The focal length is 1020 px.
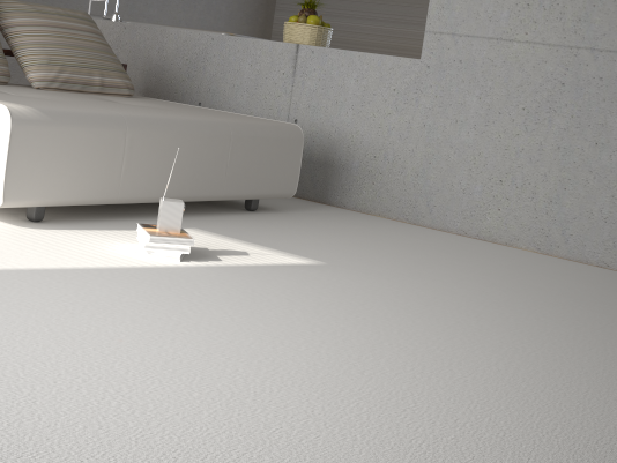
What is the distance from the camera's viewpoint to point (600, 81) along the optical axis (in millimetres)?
5582

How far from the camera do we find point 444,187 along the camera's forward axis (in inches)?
243

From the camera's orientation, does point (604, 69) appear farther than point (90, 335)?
Yes

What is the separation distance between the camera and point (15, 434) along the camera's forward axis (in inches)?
86.0

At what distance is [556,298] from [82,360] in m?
2.47

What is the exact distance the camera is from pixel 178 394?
2.58 m

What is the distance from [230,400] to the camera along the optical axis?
2.59 m

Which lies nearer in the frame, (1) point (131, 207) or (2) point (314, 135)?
(1) point (131, 207)

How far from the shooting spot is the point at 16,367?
2.61 meters

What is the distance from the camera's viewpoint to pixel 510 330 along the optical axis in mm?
3780

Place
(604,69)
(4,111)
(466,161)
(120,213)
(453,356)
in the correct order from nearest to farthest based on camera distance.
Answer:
(453,356) → (4,111) → (120,213) → (604,69) → (466,161)

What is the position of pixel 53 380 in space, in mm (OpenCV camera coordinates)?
(-622, 361, 2550)

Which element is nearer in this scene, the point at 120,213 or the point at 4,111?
the point at 4,111

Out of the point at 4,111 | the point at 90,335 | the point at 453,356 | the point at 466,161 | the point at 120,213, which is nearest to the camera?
the point at 90,335

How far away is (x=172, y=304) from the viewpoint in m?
3.47

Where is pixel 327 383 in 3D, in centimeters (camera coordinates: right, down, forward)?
(5, 41, 283)

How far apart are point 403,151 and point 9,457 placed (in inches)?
178

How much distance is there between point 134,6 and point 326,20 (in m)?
2.40

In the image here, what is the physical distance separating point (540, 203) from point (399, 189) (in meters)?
0.93

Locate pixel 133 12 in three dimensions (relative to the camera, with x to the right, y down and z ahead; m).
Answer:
(-1.75, -2.19, 10.08)

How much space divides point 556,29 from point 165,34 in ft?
9.86

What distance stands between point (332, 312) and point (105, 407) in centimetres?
138

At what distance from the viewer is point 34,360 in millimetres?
2680
